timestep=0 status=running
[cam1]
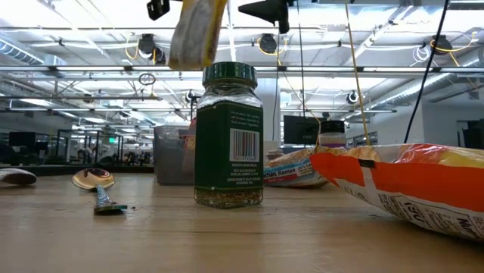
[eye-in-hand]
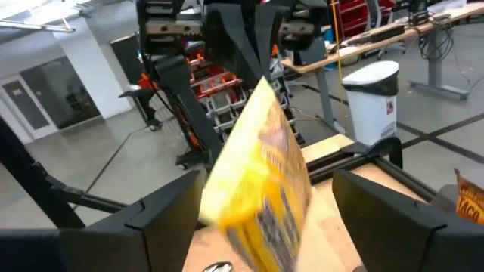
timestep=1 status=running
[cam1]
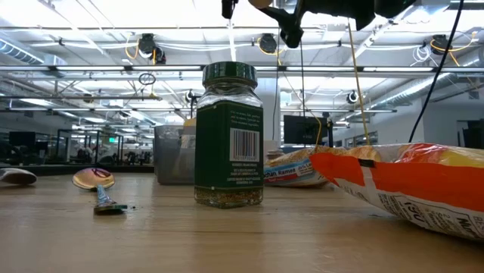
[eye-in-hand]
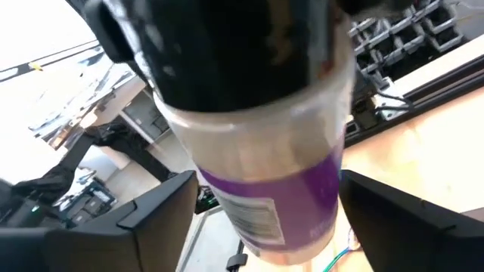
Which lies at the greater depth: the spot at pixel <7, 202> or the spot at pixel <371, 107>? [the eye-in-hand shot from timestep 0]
The spot at pixel <7, 202>.
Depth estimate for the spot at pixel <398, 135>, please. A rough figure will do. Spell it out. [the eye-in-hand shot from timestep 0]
Two hundred fifteen centimetres.
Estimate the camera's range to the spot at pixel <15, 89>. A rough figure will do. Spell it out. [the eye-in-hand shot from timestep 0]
Four hundred fifty-three centimetres.
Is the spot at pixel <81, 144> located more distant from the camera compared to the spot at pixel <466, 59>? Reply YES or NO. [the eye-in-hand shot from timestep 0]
YES.
